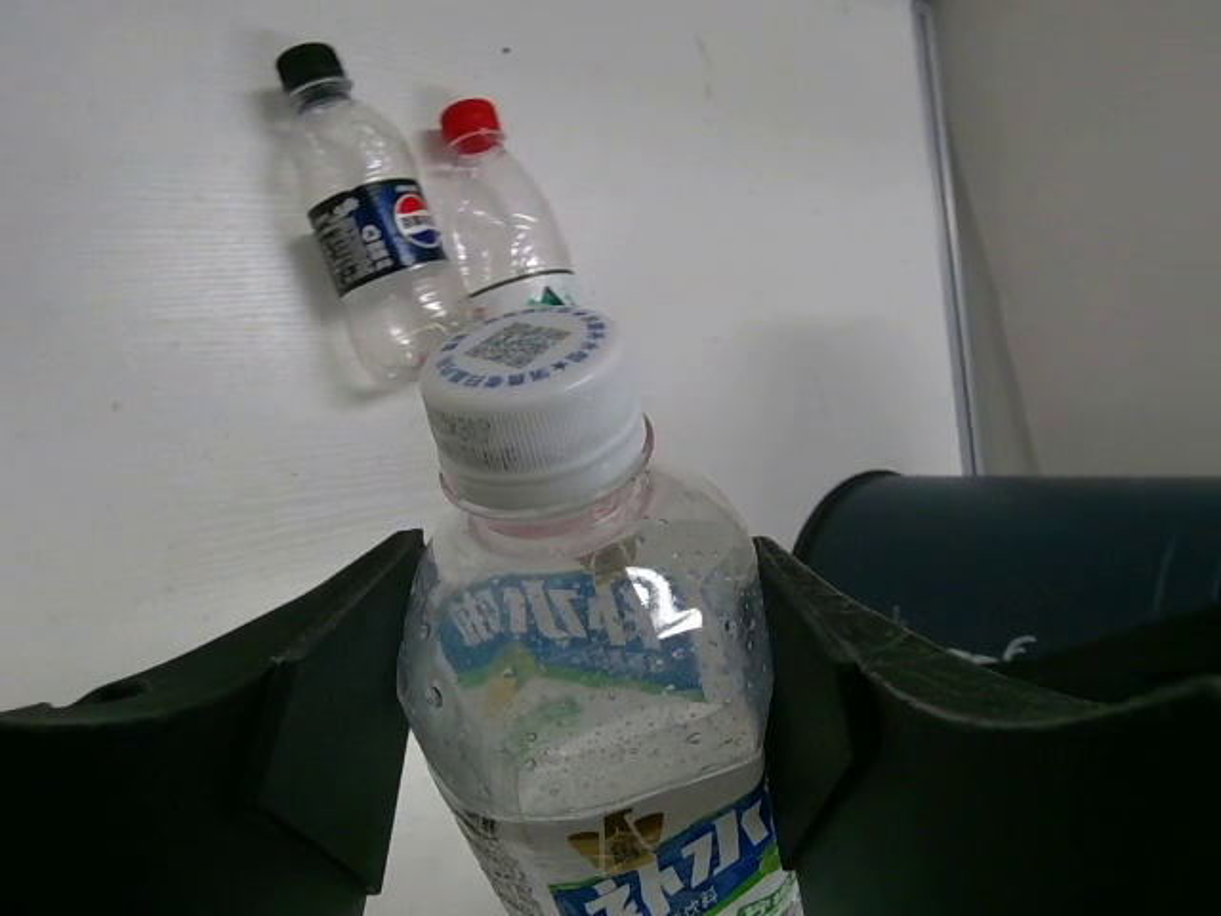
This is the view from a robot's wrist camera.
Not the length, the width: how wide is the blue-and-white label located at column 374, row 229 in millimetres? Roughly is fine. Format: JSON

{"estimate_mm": 53}

